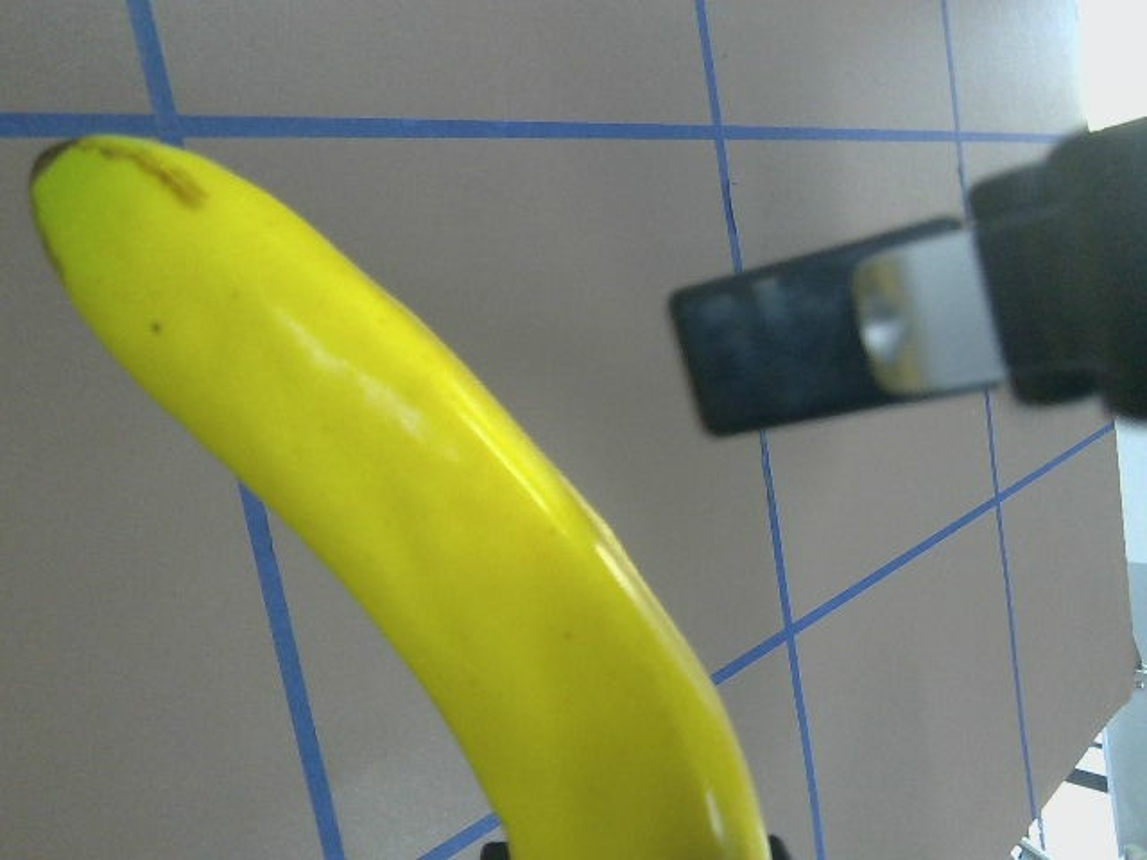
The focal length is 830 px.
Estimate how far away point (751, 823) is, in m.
0.120
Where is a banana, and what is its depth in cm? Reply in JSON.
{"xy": [586, 717], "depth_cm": 11.5}
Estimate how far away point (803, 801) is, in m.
0.694
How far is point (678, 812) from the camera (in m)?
0.115
